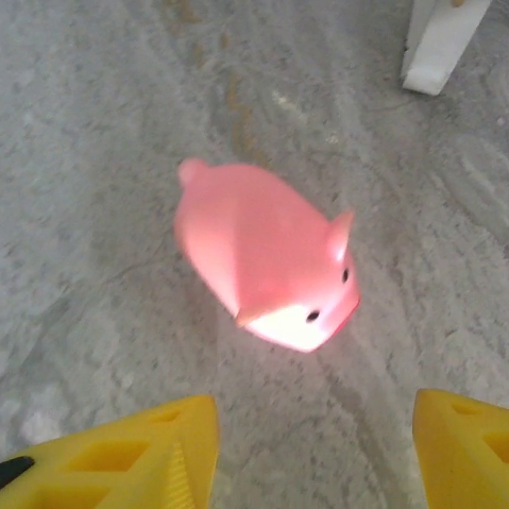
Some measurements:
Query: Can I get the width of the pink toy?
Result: I'd say 4.4cm.
